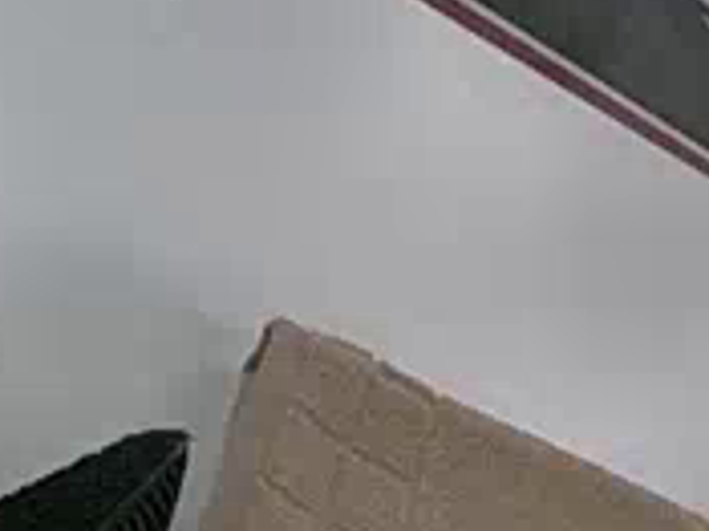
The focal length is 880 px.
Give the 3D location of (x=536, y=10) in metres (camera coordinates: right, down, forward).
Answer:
(0.758, -1.070, 3.553)

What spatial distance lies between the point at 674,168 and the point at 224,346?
0.506 metres

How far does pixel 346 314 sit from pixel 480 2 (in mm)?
3039

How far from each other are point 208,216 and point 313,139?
0.101 metres

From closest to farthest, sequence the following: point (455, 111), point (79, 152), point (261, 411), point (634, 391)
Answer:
point (261, 411)
point (79, 152)
point (634, 391)
point (455, 111)

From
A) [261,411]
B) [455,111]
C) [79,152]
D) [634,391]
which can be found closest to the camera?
[261,411]

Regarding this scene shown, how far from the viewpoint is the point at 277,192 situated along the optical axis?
0.418m

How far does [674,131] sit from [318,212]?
335.7 centimetres

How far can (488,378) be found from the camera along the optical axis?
40.6 centimetres

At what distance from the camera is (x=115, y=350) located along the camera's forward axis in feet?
1.036

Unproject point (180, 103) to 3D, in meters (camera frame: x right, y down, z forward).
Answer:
(-0.077, -0.075, 0.423)

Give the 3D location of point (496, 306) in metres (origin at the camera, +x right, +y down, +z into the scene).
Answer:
(0.074, 0.021, 0.450)

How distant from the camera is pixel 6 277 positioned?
314 mm

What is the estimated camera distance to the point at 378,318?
39.6cm

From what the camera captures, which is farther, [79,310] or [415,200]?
[415,200]

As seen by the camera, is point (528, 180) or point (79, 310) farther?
point (528, 180)

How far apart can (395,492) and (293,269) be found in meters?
0.122

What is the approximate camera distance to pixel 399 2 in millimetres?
642

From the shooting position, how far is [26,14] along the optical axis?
1.333 feet

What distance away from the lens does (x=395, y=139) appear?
1.662 feet

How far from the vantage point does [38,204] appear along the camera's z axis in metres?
0.340

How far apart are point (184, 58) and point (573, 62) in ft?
10.166

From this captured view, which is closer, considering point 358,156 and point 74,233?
point 74,233
